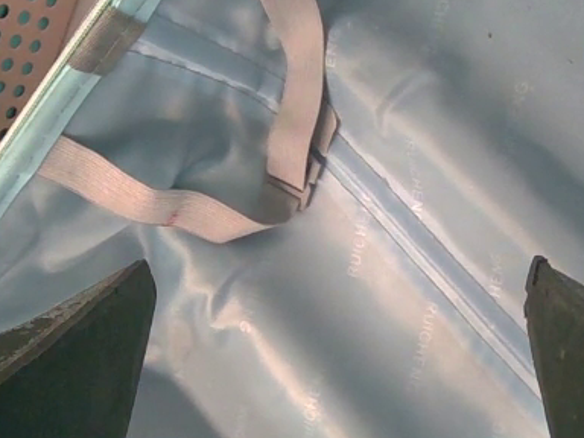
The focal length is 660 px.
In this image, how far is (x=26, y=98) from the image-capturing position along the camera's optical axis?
0.417 metres

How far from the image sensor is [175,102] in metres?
0.319

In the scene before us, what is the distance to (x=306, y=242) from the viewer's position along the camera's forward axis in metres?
0.343

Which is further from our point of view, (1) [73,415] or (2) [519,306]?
(2) [519,306]

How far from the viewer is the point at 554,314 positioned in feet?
0.410

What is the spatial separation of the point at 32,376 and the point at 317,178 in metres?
0.257

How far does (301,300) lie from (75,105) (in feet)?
0.467

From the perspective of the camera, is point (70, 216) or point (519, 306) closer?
point (519, 306)

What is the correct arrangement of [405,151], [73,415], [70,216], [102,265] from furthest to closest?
[102,265] > [70,216] > [405,151] > [73,415]

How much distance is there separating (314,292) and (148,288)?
0.194 meters

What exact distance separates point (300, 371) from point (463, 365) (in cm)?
8.2

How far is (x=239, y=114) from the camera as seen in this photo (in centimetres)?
34.2

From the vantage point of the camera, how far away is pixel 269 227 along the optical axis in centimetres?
34.3

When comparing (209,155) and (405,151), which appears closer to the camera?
(405,151)

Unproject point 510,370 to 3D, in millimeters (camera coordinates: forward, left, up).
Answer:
(297, -101, -70)

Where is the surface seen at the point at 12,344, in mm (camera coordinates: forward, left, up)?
(100, 41, -18)

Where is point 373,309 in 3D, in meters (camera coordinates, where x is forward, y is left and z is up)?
(0.327, -0.041, -0.045)

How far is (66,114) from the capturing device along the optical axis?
288mm

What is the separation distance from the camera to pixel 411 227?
0.317 m

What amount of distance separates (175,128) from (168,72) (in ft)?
0.120

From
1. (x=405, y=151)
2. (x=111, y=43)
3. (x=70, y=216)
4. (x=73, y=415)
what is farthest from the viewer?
(x=70, y=216)

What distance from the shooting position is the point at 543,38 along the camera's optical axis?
288mm

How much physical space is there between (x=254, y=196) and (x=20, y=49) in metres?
0.171
